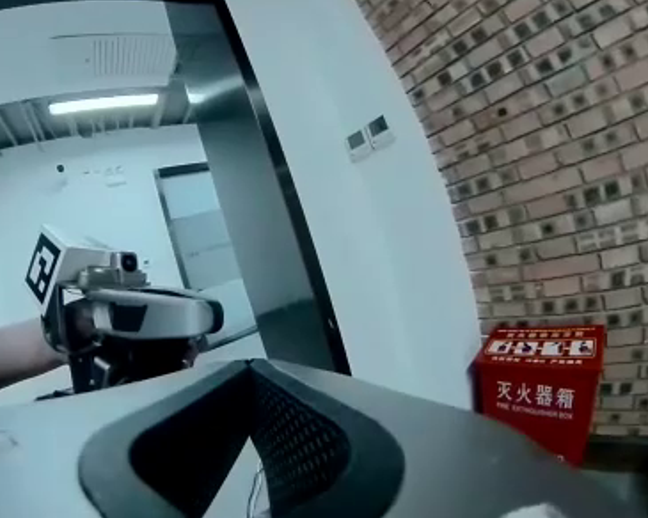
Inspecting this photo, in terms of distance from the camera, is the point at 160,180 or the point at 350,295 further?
the point at 160,180

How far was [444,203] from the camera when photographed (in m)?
0.924

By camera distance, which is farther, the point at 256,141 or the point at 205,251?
the point at 205,251

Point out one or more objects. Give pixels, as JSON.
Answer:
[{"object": "box", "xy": [542, 387]}]

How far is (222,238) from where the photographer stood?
3463 millimetres

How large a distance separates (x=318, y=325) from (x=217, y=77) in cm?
90.1

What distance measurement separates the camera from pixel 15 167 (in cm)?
178.4

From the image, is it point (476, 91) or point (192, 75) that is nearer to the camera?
point (476, 91)

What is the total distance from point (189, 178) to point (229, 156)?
2942 millimetres

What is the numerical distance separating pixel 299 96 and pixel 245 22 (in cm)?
34.3

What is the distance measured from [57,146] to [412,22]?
398.3 centimetres

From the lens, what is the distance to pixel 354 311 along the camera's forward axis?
0.828 m

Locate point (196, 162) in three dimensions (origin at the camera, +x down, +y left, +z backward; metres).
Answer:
(-1.386, 1.789, -3.355)

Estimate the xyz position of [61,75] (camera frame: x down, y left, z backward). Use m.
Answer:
(-1.293, 1.782, -1.027)

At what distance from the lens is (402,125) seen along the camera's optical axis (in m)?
0.860

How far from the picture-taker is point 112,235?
2572 millimetres

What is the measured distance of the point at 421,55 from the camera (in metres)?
0.795

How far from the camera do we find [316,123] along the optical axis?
0.811 metres
